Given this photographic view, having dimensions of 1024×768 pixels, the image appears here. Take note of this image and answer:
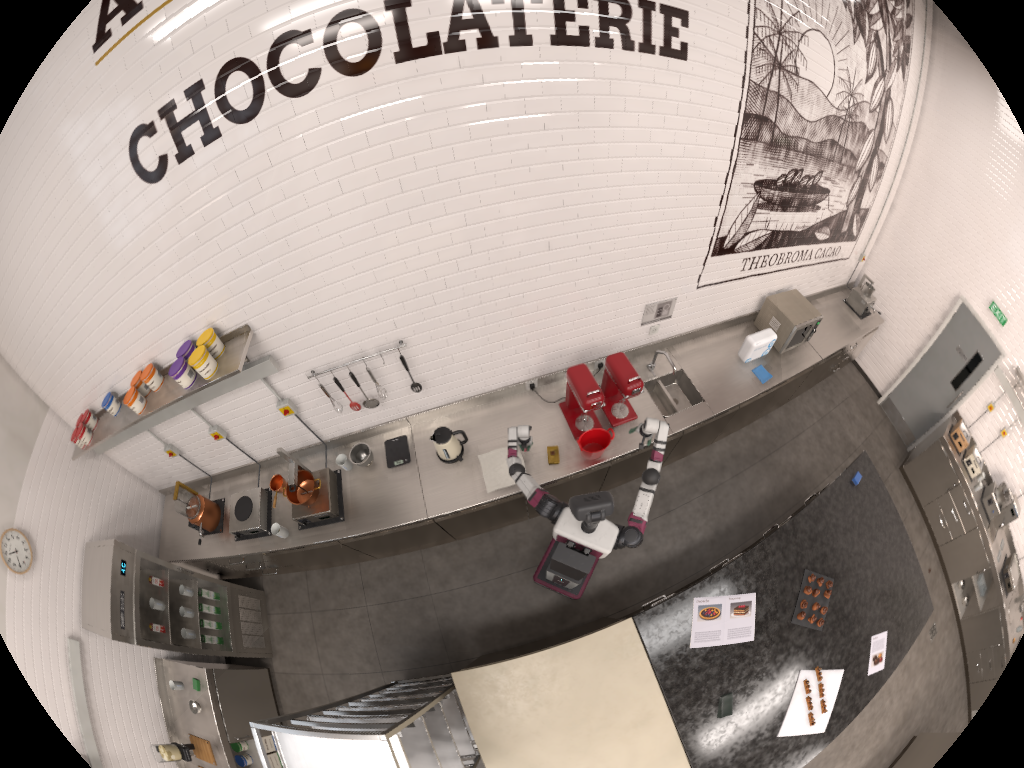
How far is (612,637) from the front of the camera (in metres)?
1.389

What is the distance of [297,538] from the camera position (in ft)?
5.952

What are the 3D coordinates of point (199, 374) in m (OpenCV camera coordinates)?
(-1.531, -0.047, 1.189)

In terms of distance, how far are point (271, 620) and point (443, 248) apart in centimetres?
352.3

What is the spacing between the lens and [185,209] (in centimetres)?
79.1

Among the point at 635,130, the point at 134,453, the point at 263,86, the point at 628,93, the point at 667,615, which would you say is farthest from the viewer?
the point at 134,453

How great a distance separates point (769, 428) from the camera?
9.567 ft

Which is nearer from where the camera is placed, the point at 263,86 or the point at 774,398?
the point at 263,86

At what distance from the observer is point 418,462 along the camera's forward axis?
2119 mm

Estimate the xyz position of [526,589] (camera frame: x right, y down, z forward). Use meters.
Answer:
(0.113, 1.602, 2.347)

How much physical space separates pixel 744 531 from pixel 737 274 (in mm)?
2178

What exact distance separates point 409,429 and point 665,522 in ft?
7.203

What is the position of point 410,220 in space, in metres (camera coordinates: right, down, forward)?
(-0.417, -0.672, 1.260)

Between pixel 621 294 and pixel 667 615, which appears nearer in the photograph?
pixel 667 615

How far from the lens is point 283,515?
1913mm

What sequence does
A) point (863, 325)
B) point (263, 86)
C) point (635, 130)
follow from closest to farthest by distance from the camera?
point (263, 86) < point (635, 130) < point (863, 325)

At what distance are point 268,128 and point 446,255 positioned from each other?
37.46 inches

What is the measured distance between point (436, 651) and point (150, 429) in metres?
2.715

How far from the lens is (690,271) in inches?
77.23

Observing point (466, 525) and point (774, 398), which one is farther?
point (774, 398)

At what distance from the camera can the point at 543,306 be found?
6.093 ft

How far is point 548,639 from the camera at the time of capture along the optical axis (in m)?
1.943

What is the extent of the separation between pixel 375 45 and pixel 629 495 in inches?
128.94
